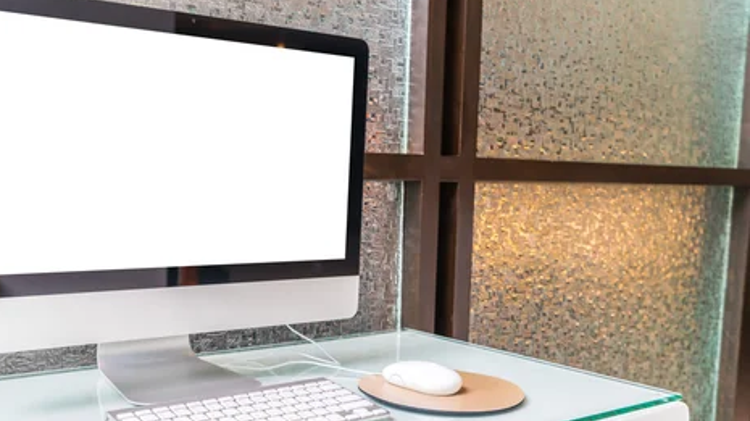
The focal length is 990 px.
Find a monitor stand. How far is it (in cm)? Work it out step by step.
Location: (166, 371)
Endpoints: (99, 362), (258, 386)
Size in pixels = √((258 - 99)² + (386 - 362)²) = 161 px
True size ≈ 18.4 cm
Depth = focal length · true size / size in pixels = 990 · 18.4 / 161 = 113.1 cm
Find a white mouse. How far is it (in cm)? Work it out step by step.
Location: (423, 378)
Endpoints: (383, 371), (460, 384)
Size in pixels = √((460 - 383)² + (384 - 371)²) = 78 px
True size ≈ 8.9 cm
Depth = focal length · true size / size in pixels = 990 · 8.9 / 78 = 113.0 cm
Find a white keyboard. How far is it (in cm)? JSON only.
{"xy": [245, 418], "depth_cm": 99.4}
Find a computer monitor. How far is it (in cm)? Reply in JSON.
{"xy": [149, 179], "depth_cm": 109.4}
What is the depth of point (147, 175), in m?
1.092
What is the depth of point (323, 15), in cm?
144.1
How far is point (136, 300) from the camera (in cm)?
110.3
